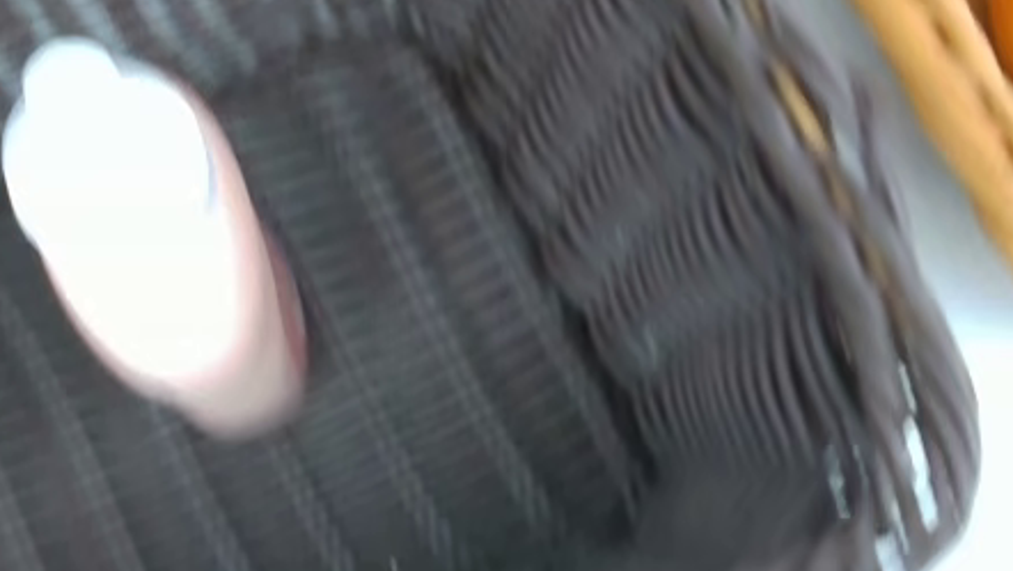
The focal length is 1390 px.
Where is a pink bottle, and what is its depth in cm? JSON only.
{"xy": [127, 191], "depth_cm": 19.6}
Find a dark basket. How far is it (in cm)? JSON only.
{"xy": [638, 429], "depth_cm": 29.7}
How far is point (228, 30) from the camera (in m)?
0.31
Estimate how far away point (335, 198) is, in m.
0.31
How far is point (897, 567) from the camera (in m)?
0.20
